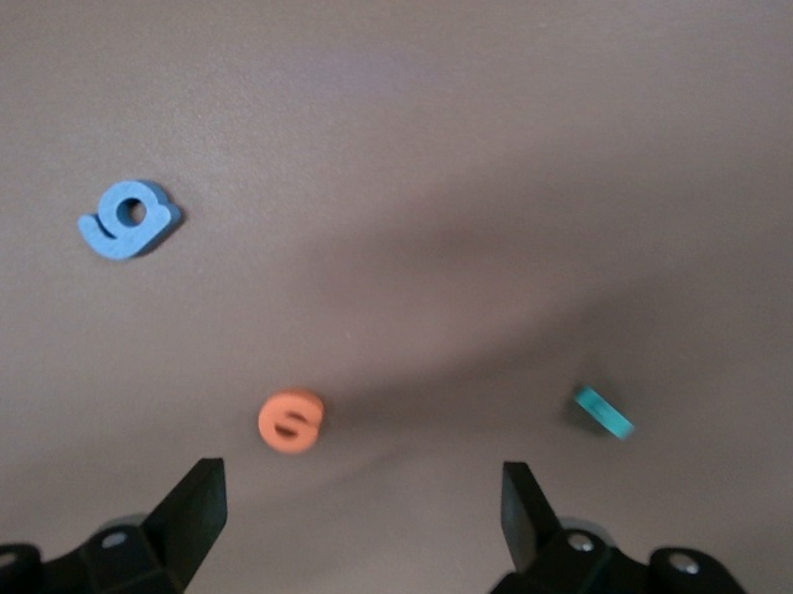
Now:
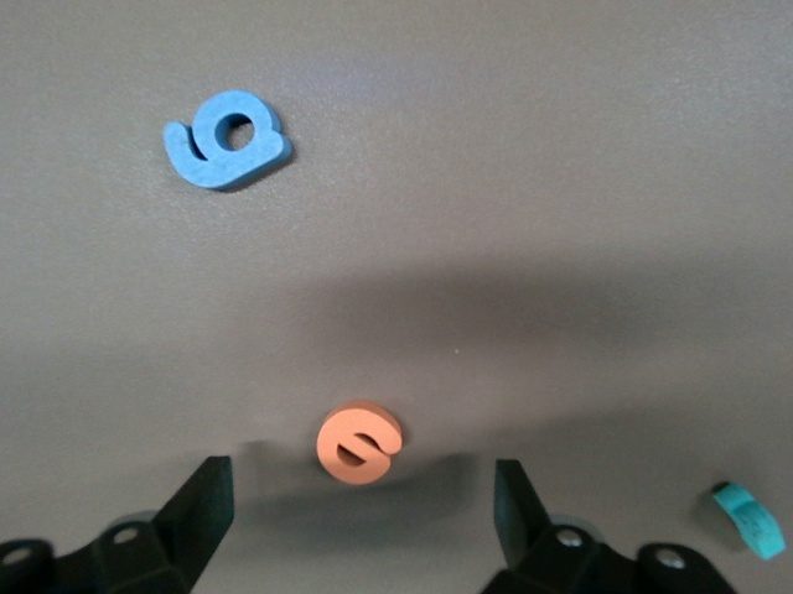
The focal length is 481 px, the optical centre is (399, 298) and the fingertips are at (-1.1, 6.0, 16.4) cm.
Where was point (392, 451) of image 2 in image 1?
[316, 422]
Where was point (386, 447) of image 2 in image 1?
[311, 420]
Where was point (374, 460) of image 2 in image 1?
[305, 432]
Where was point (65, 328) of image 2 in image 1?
[49, 385]
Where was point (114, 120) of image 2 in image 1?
[40, 222]
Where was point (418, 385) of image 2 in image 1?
[326, 367]
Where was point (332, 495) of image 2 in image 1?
[282, 464]
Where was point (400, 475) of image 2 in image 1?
[330, 437]
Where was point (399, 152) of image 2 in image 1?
[263, 196]
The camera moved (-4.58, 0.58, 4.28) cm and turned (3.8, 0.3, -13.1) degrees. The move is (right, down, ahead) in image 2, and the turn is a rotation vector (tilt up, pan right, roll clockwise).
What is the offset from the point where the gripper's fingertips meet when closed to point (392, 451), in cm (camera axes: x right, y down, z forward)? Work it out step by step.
Same point in image 1: (316, 422)
Lens distortion: small
With the camera's turn undone = (316, 422) rotated by (-3.8, -0.3, 13.1) degrees = (282, 434)
Parallax in x = 282 − 392 = -110 px
Pixels from centre = 282 − 399 = -117 px
Depth = (focal length × move right − pixels from centre × move ahead) / parallax = (481 × (-4.58) − (-117) × 4.28) / (-110) = (-2202.98 − (-500.76)) / (-110) = -1702.22 / (-110) = 15.5 cm
Right of the camera = (x − centre x) × depth / focal length = (392 − 399) × 15.5 / 481 = -0.2 cm
Down from the camera = (y − centre y) × depth / focal length = (451 − 298) × 15.5 / 481 = 4.9 cm
Offset = (right, down, depth) − fingertips = (-0.2, 4.9, 15.5) − (-1.1, 6.0, 16.4) = (0.9, -1.1, -0.9) cm
Is that point where the fingertips would close? maybe
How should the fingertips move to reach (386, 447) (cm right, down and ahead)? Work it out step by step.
Same point in image 1: (311, 420)
Lens distortion: small
With the camera's turn undone = (311, 420) rotated by (-3.8, -0.3, 13.1) degrees = (277, 430)
Parallax in x = 277 − 386 = -109 px
Pixels from centre = 277 − 399 = -122 px
Depth = (focal length × move right − pixels from centre × move ahead) / parallax = (481 × (-4.58) − (-122) × 4.28) / (-109) = (-2202.98 − (-522.16)) / (-109) = -1680.82 / (-109) = 15.4 cm
Right of the camera = (x − centre x) × depth / focal length = (386 − 399) × 15.4 / 481 = -0.4 cm
Down from the camera = (y − centre y) × depth / focal length = (447 − 298) × 15.4 / 481 = 4.8 cm
Offset = (right, down, depth) − fingertips = (-0.4, 4.8, 15.4) − (-1.1, 6.0, 16.4) = (0.7, -1.2, -1.0) cm
Is that point where the fingertips would close? maybe
